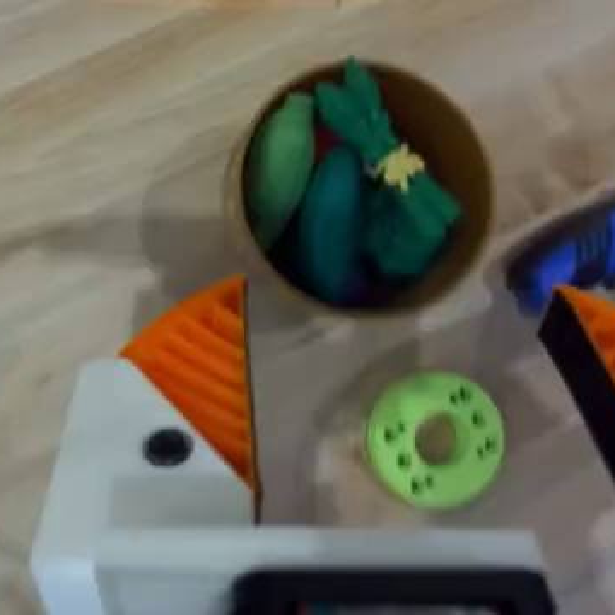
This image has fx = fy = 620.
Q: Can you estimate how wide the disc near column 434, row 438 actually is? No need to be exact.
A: 9 cm wide.
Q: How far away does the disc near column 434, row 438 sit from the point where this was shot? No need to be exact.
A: Around 42 cm.
